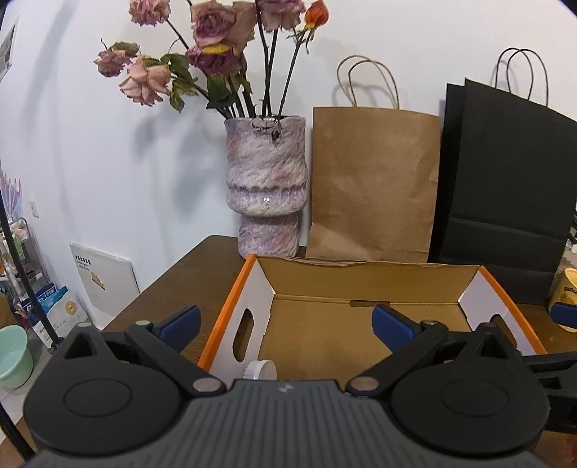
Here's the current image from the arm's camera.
* **depth at point (185, 167):** 551 mm
* **depth reading for point (229, 315):** 244 mm
* **point (185, 167) → point (158, 367) length:** 557 mm
* **viewer distance to point (324, 140):** 408 mm
* **estimated depth of point (158, 367):** 66 mm
* **sensor-to-point (276, 221) distance:** 422 mm
* **Euclidean point (276, 221)–point (197, 261):** 165 mm
